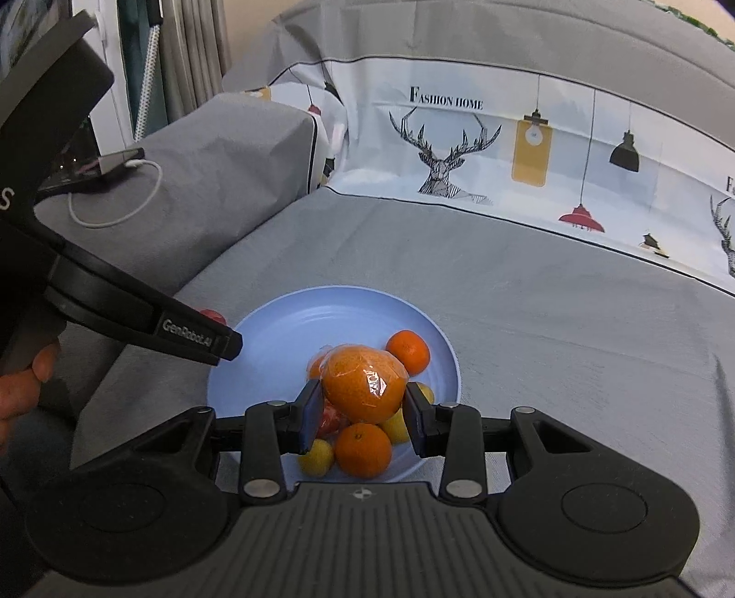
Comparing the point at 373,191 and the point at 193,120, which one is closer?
the point at 193,120

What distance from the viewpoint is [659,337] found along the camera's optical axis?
286 millimetres

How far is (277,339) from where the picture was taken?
30.3 cm

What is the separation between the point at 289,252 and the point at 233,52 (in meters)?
0.842

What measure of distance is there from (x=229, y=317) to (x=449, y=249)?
271 millimetres

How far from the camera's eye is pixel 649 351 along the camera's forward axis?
0.276m

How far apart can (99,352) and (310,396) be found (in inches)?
9.80

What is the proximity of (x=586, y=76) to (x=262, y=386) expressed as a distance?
62.7 cm

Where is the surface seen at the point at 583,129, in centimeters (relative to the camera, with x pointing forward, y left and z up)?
(41.8, -35.5, 28.9)

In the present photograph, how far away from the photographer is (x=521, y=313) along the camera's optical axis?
332mm

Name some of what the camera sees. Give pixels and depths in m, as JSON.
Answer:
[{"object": "phone", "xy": [115, 161], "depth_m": 0.261}]

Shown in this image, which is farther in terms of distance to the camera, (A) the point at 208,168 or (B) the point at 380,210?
(B) the point at 380,210

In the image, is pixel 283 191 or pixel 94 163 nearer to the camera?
pixel 94 163

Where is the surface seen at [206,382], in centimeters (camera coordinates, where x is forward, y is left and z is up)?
(27.5, 14.0, -6.5)

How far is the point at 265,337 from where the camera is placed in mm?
302

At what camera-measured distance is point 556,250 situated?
408mm

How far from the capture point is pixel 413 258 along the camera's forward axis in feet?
1.328

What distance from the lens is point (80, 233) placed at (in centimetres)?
22.2
